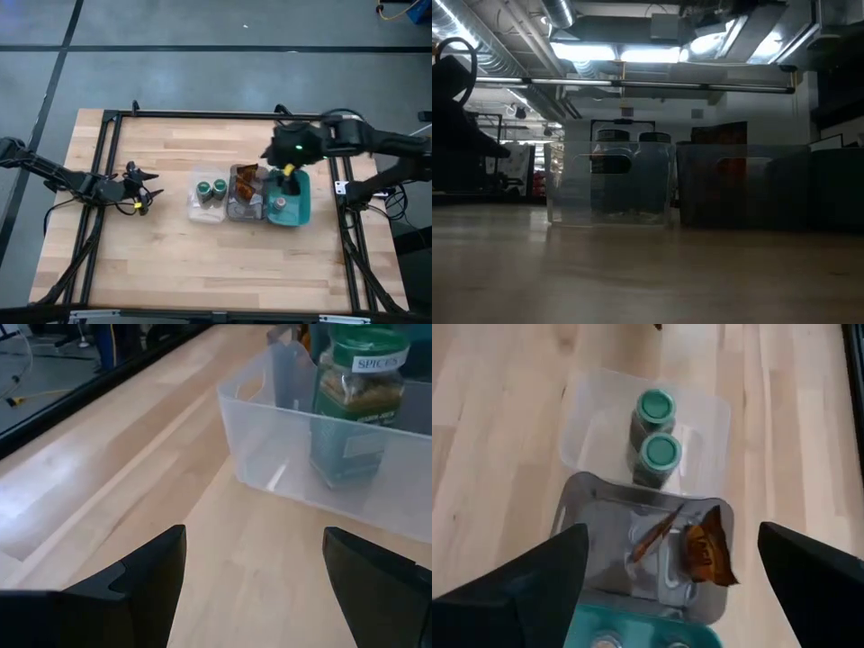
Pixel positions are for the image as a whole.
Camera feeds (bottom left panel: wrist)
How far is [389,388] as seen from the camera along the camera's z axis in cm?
18.3

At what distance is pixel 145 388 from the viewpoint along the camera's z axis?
1.455 feet

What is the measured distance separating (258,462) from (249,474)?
0.062ft

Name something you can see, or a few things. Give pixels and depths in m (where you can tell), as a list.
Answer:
- green-lidded jar [360,406]: 0.188 m
- clear tray [282,457]

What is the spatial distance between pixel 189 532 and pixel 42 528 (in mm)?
126

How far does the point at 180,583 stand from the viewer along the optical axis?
0.10 m

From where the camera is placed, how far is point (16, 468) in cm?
31.5

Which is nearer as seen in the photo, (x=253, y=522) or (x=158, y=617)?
(x=158, y=617)

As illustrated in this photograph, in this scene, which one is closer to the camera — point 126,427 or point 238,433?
point 238,433

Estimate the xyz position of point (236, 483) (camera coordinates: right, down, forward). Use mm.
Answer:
(19, -2, 264)

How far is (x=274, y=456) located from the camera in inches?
8.57

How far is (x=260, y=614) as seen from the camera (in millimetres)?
173

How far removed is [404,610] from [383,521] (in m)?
0.17

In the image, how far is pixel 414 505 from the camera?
0.19 metres

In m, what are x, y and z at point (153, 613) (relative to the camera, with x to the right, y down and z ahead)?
(-0.015, 0.032, 0.072)

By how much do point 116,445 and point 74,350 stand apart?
437.3cm

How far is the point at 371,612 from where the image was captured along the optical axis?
74 millimetres

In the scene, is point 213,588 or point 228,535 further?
point 228,535
